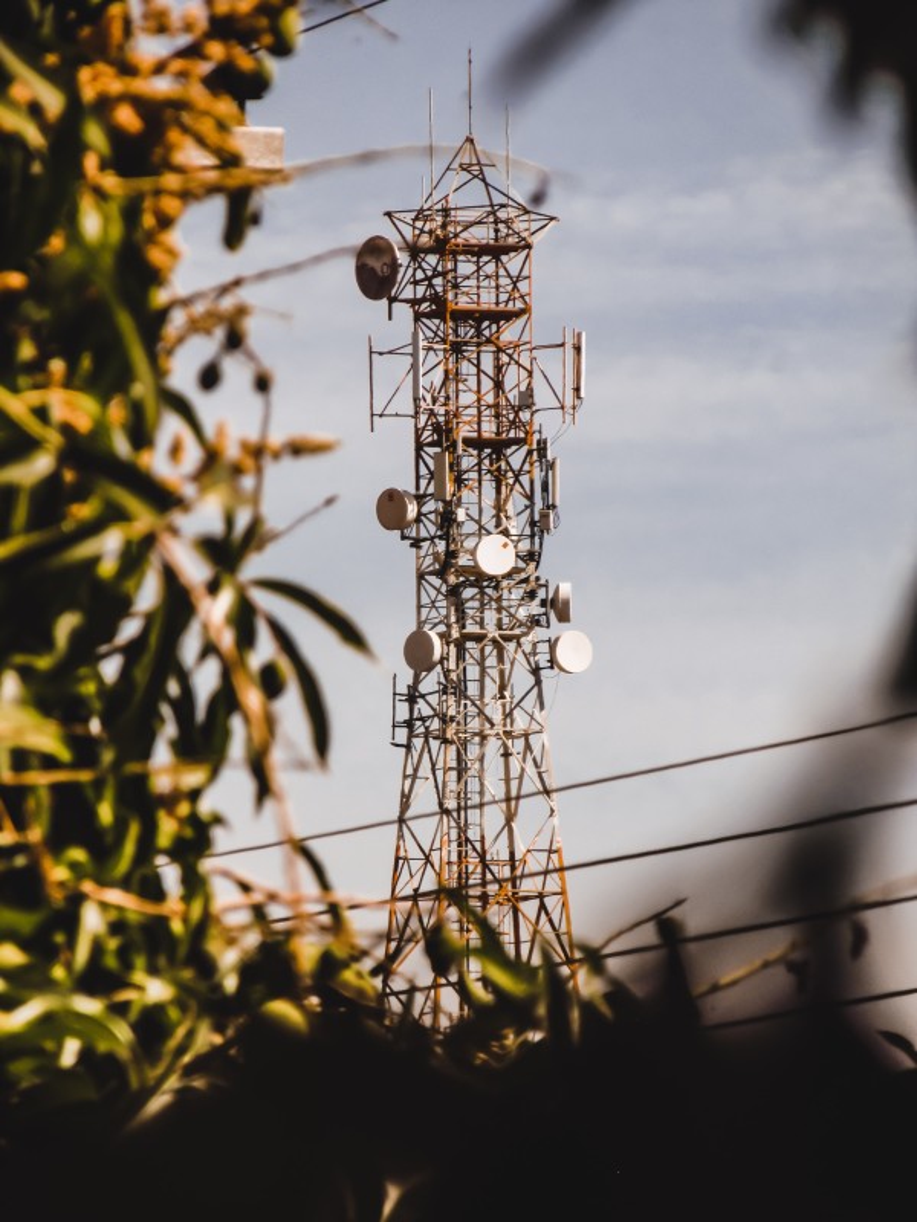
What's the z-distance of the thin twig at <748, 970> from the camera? Approximately 9.9 ft
